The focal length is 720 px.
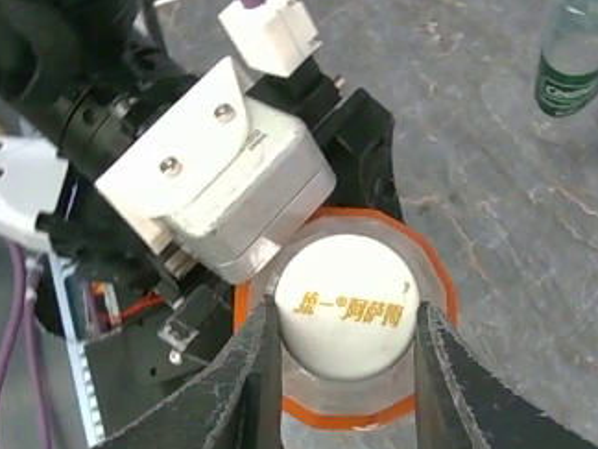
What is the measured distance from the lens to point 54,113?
26.6 centimetres

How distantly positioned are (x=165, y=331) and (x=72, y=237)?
229 mm

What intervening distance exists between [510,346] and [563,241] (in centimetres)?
9.2

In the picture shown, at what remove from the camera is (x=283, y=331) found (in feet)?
0.457

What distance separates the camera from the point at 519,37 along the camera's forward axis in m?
0.601

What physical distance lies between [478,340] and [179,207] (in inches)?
15.34

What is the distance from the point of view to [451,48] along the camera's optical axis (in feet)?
1.995

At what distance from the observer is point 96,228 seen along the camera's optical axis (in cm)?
44.6

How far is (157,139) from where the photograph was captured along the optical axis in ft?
0.637

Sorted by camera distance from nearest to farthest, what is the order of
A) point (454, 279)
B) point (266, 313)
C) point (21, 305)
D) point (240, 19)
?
point (266, 313), point (240, 19), point (454, 279), point (21, 305)

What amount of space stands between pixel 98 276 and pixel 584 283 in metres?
0.345

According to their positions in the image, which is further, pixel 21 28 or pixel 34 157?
pixel 34 157

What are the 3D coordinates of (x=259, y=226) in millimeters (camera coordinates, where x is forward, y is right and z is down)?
(186, -10, 0)

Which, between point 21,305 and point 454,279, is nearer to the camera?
point 454,279

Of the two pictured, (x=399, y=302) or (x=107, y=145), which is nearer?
(x=399, y=302)

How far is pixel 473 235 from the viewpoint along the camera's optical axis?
1.806ft

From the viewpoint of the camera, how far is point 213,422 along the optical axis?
0.088m

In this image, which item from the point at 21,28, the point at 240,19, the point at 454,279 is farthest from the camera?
the point at 454,279

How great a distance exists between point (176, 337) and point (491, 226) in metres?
0.374

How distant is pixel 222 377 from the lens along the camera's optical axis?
0.341 feet

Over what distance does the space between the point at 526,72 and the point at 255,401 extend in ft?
1.799

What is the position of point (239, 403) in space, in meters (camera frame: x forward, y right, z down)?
(0.095, -0.008, 0.023)

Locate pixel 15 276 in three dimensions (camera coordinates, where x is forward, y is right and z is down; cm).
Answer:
(59.8, -22.6, 4.1)
